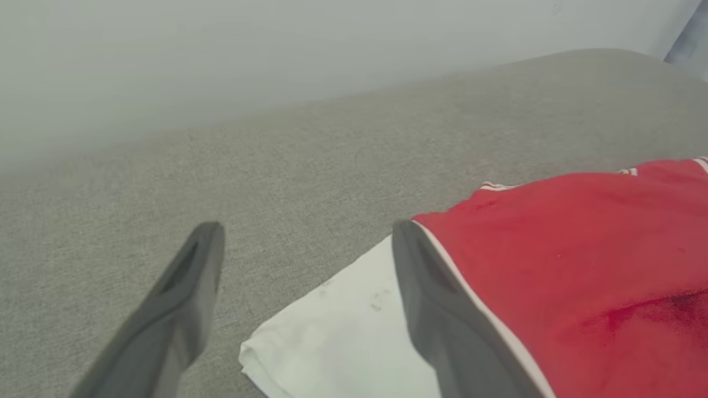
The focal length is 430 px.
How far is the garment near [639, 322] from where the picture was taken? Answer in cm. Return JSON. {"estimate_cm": 21.6}
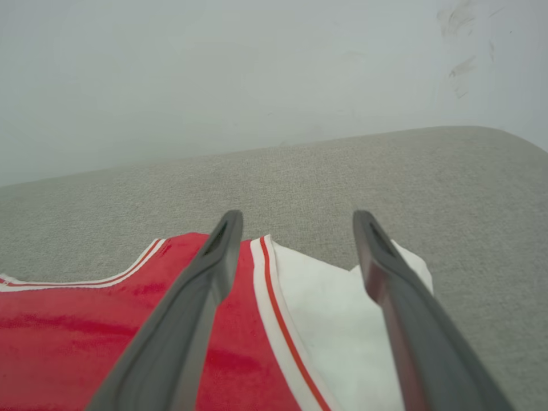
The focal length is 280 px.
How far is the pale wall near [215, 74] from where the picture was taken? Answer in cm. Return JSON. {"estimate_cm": 49.8}
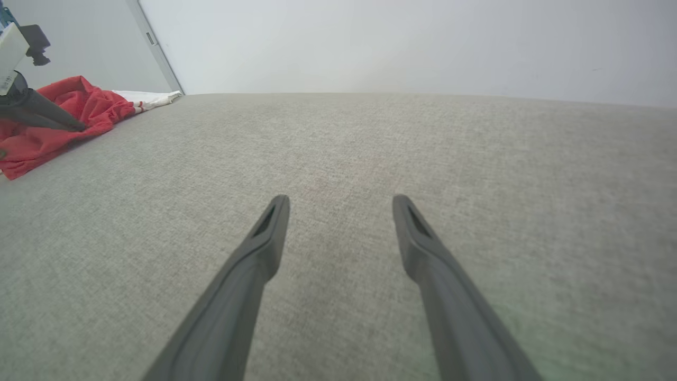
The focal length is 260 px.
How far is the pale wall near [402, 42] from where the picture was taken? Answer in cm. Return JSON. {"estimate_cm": 43.8}
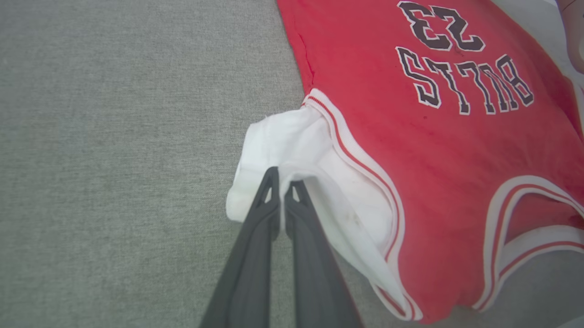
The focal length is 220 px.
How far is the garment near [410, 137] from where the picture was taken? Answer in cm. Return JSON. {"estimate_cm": 17.0}
